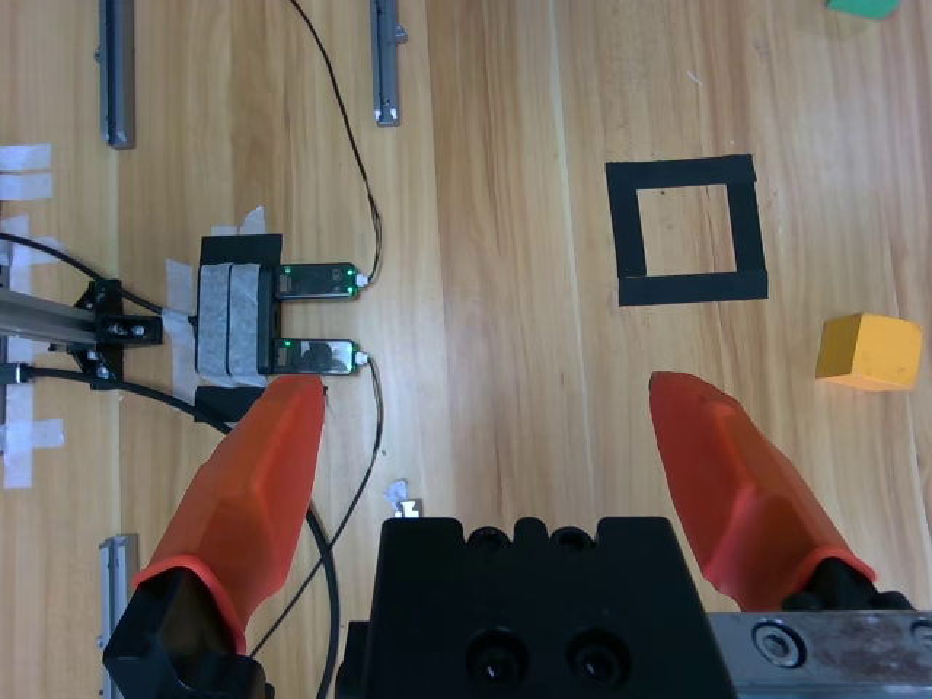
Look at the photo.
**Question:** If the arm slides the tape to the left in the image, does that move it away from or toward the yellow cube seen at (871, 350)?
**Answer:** Away from

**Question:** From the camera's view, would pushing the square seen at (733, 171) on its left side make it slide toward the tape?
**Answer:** No

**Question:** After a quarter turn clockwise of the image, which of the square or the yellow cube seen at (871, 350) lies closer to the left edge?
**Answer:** The yellow cube

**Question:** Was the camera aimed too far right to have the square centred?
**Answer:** No

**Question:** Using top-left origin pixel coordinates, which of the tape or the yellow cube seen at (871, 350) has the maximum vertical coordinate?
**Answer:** The yellow cube

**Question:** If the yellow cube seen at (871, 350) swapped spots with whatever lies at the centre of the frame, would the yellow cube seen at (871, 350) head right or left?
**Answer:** Left

